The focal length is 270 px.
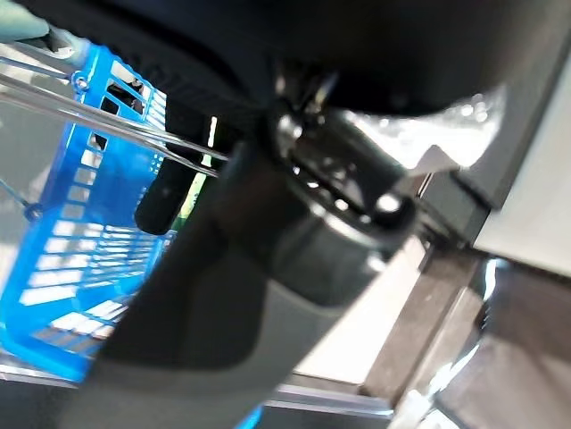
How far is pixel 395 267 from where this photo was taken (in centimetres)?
88.0

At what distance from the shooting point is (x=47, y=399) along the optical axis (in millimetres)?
393

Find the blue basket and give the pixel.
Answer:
[62,249]
